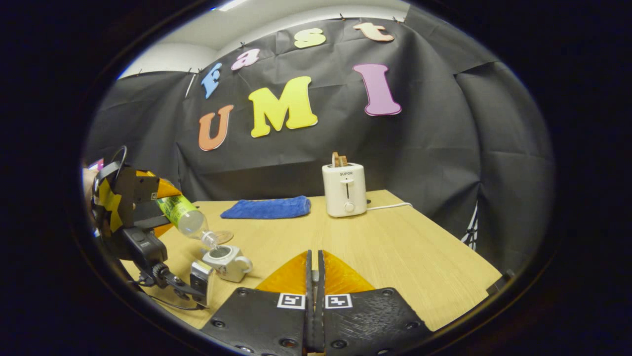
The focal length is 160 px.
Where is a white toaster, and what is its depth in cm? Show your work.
Position in the image: (343, 178)
Edges: (324, 191), (365, 187)
Span in pixels = √((365 − 324)² + (191 − 187)²) = 41 px
Physical span ≈ 12.0 cm
Depth = focal length × physical span ÷ span in pixels = 160 × 12.0 ÷ 41 = 46.8 cm
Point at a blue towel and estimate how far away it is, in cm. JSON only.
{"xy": [277, 208], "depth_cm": 55.0}
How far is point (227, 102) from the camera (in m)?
0.74
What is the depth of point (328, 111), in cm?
61.7
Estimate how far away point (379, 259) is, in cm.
23.0
